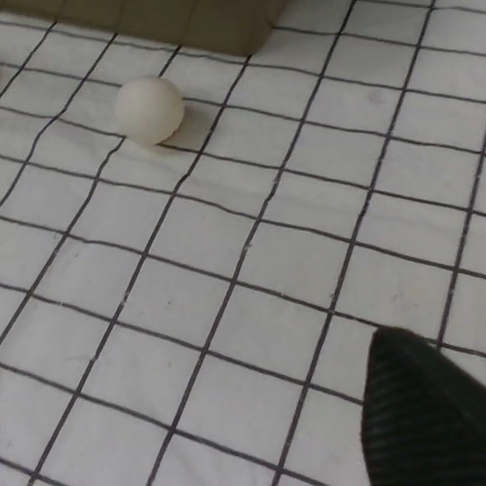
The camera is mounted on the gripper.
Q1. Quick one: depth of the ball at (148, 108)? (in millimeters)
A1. 436 mm.

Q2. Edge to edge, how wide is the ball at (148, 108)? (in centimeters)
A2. 3.9 cm.

